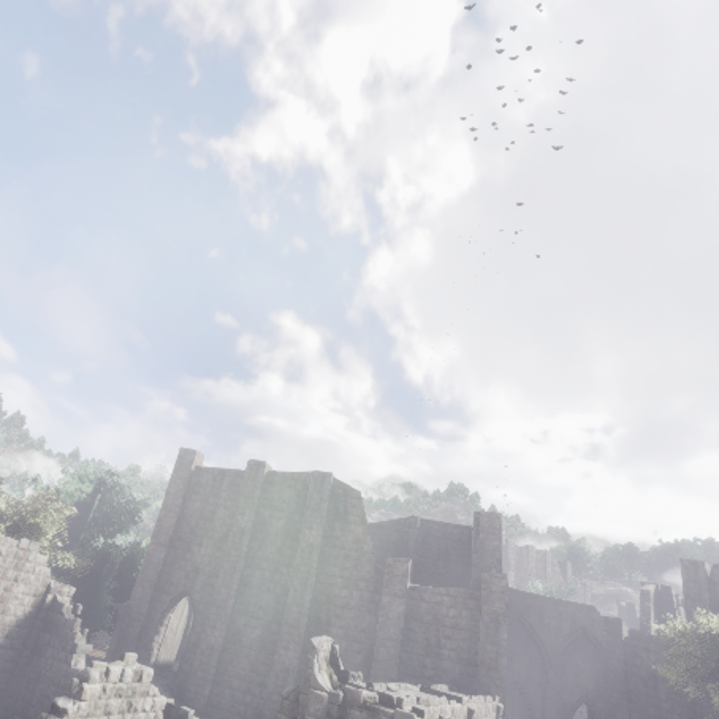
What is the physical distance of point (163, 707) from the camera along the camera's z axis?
17176 mm

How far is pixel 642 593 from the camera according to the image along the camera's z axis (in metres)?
41.5

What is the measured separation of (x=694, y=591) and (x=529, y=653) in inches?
418

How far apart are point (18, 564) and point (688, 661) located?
95.8 feet

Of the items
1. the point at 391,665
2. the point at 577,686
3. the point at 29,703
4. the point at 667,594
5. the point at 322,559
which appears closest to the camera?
the point at 29,703

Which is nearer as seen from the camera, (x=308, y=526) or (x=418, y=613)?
(x=418, y=613)

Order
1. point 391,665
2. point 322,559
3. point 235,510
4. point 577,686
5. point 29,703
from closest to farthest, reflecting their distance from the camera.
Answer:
point 29,703 → point 391,665 → point 322,559 → point 235,510 → point 577,686

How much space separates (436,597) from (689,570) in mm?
17390

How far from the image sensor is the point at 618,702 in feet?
108

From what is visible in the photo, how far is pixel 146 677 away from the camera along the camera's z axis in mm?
16497

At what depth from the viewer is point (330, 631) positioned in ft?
90.2

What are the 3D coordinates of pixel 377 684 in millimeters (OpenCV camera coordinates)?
(517, 11366, 18382)

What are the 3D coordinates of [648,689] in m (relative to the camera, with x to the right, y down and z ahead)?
(16.92, 19.63, 32.45)

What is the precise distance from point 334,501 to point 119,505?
1966cm

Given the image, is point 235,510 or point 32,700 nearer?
point 32,700

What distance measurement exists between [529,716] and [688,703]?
344 inches

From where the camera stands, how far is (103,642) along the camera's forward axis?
1636 inches

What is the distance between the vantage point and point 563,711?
3299cm

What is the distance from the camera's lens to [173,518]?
3109 centimetres

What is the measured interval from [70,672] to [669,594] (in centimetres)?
4214

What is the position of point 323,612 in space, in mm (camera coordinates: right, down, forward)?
(-2080, 13629, 27933)

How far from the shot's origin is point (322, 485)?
101 feet

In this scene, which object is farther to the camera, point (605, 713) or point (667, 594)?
point (667, 594)
